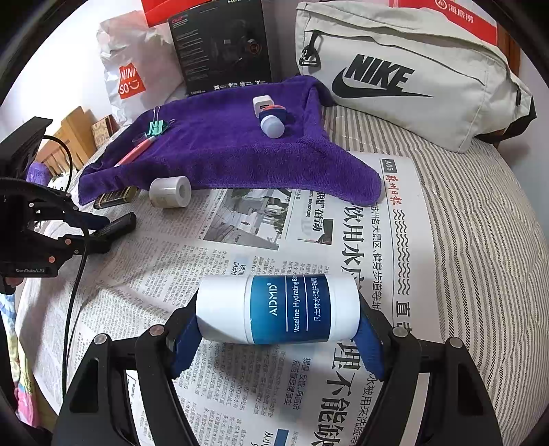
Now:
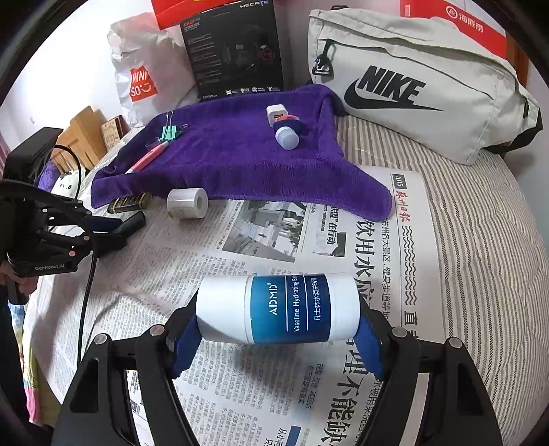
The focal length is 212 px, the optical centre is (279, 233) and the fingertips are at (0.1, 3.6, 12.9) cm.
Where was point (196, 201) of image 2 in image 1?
[179, 189]
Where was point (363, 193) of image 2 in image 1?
[351, 177]
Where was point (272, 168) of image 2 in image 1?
[255, 153]
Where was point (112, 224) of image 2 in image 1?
[99, 222]
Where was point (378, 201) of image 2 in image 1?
[367, 185]
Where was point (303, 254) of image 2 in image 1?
[288, 241]
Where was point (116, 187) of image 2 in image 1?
[103, 182]
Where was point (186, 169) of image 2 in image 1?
[171, 160]
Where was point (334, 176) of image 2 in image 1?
[320, 159]
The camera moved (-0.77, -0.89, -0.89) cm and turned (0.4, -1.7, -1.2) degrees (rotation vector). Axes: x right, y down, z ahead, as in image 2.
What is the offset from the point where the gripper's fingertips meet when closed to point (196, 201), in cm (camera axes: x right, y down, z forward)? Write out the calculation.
In image 1: (179, 189)
Lens distortion: too large to triangulate
Depth by eye ≈ 17.5 cm
Right of the camera ≈ -7.3 cm
Down from the camera ≈ -2.8 cm
From the fingertips = (right, down, depth) - fingertips = (-7.3, -2.8, 17.5) - (0.1, 3.6, 12.9) = (-7.4, -6.4, 4.6) cm
Between the fingers? no
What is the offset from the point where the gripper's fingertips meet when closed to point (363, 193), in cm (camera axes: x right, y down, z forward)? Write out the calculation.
In image 1: (351, 177)
Lens distortion: too large to triangulate
Depth by eye ≈ 15.5 cm
Right of the camera ≈ 6.6 cm
Down from the camera ≈ -3.1 cm
From the fingertips = (right, down, depth) - fingertips = (6.6, -3.1, 15.5) - (0.1, 3.6, 12.9) = (6.5, -6.7, 2.6) cm
Between the fingers? no
